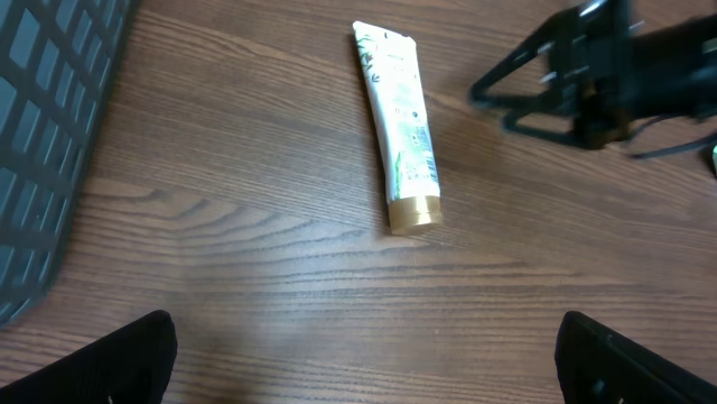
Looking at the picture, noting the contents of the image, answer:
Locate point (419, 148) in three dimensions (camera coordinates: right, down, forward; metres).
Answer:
(0.053, -0.049, 0.327)

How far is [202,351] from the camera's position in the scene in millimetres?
289

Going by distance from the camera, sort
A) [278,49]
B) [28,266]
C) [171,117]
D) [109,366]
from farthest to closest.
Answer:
[278,49] > [171,117] > [28,266] > [109,366]

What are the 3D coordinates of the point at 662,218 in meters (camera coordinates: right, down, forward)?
(0.370, 0.018, 0.441)

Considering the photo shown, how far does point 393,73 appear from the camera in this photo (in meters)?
0.346

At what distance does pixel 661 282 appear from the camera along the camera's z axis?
0.421 meters

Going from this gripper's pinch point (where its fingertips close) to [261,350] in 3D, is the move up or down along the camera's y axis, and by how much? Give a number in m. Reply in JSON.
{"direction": "down", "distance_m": 0.088}

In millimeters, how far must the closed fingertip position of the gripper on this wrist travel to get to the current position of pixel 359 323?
241

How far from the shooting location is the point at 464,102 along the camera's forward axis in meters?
0.401

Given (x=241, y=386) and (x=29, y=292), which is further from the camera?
(x=241, y=386)

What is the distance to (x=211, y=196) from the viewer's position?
1.029ft

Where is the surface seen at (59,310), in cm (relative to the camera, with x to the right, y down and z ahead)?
(-22.6, 8.0, 27.1)

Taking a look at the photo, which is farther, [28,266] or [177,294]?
[177,294]

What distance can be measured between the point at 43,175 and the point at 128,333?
20.8 centimetres

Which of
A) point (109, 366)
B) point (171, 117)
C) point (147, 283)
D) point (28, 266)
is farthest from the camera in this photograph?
point (171, 117)

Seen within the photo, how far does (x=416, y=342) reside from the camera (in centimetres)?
33.5

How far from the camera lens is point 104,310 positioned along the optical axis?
27.8cm

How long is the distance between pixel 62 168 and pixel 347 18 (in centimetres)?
29.2

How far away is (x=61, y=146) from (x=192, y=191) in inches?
3.76

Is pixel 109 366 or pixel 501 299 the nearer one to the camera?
pixel 109 366

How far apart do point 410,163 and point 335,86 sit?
0.380 ft

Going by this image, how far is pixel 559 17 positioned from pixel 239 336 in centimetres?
33.2

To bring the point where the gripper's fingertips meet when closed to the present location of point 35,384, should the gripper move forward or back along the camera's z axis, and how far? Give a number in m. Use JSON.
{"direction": "back", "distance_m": 0.035}

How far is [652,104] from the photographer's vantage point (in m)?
0.236

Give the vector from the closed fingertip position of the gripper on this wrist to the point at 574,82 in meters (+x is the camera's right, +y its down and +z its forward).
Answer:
(0.135, -0.109, 0.131)

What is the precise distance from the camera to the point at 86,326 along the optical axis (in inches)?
10.75

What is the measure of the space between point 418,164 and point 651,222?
0.327 meters
